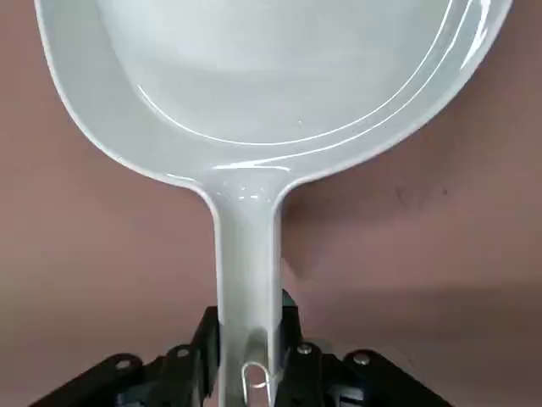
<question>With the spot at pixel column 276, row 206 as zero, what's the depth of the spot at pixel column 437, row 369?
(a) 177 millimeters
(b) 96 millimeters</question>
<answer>b</answer>
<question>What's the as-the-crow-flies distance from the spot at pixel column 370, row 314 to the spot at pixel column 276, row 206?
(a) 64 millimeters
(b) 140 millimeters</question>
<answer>b</answer>
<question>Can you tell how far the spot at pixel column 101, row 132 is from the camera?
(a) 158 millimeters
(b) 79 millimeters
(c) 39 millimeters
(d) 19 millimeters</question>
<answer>a</answer>
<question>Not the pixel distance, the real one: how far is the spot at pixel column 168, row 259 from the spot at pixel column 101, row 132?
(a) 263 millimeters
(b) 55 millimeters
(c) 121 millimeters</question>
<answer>c</answer>
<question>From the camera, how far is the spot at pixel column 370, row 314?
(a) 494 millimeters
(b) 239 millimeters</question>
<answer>b</answer>
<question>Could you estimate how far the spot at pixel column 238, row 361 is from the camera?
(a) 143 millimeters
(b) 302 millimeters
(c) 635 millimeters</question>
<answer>a</answer>
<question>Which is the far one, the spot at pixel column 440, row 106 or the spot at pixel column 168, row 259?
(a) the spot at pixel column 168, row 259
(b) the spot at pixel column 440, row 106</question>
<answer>a</answer>
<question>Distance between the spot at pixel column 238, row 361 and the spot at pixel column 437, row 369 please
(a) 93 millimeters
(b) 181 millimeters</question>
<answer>b</answer>
